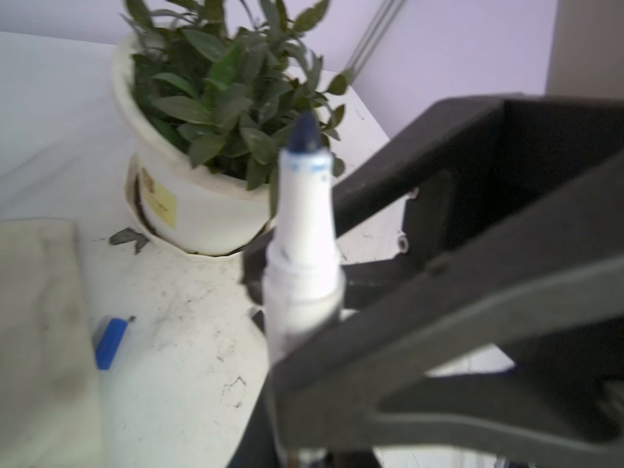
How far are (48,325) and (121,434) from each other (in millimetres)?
90

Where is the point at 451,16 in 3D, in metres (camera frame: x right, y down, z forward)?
(0.283, -0.412, 0.535)

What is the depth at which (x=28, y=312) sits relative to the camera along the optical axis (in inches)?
7.29

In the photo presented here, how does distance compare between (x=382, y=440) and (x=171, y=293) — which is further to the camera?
(x=171, y=293)

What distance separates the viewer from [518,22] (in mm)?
475

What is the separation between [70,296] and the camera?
0.201 m

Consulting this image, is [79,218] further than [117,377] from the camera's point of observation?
Yes

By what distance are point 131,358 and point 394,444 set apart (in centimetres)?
23.9

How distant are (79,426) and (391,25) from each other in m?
0.801

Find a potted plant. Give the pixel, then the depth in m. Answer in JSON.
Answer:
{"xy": [198, 203], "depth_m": 0.195}

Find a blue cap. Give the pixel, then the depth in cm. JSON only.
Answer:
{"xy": [110, 342], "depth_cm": 20.3}

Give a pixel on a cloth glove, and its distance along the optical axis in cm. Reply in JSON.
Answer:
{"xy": [7, 324], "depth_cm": 17.8}

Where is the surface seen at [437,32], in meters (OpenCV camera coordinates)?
(0.265, -0.399, 0.558)

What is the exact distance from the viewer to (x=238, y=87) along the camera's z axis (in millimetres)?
148

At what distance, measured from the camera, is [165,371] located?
8.68 inches

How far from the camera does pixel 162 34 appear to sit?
0.164 m

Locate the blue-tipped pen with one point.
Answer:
(304, 260)

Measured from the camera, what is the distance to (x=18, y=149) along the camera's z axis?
0.782ft

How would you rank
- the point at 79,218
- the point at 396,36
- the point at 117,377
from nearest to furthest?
the point at 117,377 < the point at 79,218 < the point at 396,36

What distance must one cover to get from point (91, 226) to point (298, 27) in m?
0.241

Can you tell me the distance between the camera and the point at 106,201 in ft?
0.844
